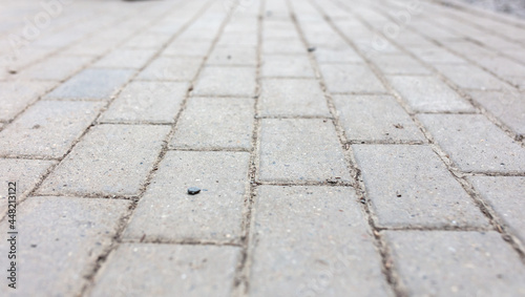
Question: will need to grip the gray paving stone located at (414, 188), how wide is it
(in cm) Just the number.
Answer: 8.7

